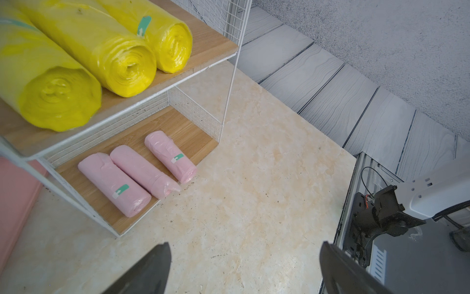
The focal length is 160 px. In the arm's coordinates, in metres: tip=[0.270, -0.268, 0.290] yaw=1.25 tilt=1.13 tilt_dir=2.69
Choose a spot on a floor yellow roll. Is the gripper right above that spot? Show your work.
Floor yellow roll: at (49, 89)
Spot straight below the gripper: (200, 276)
Offset right in the image ~ -0.142 m
Offset up in the image ~ 0.090 m
Image right, in the arm's axes = (cos(yaw), sin(yaw)) = (cos(1.25), sin(1.25)) = (0.315, 0.949)
Image up, in the arm's axes = (-sin(yaw), cos(yaw)) = (-0.949, 0.315)
Move = offset right * image right + offset up * image up = -0.142 * (0.315, 0.949) + 0.090 * (-0.949, 0.315) = (-0.130, -0.106) m
New position = tip + move = (0.270, -0.268) + (-0.130, -0.106) = (0.140, -0.374) m
Distance to move = sqrt((-0.130)**2 + (-0.106)**2) = 0.168 m
Lined up (within 0.02 m)? 0.168 >= 0.02, so no
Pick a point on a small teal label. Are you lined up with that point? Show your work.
Small teal label: at (146, 19)
Spot straight below the gripper: (200, 276)
Offset right in the image ~ -0.107 m
Offset up in the image ~ 0.189 m
Image right, in the arm's axes = (cos(yaw), sin(yaw)) = (cos(1.25), sin(1.25)) = (0.315, 0.949)
Image up, in the arm's axes = (-sin(yaw), cos(yaw)) = (-0.949, 0.315)
Move = offset right * image right + offset up * image up = -0.107 * (0.315, 0.949) + 0.189 * (-0.949, 0.315) = (-0.213, -0.042) m
New position = tip + move = (0.270, -0.268) + (-0.213, -0.042) = (0.057, -0.310) m
Distance to move = sqrt((-0.213)**2 + (-0.042)**2) = 0.217 m
Lined up (within 0.02 m)? 0.217 >= 0.02, so no
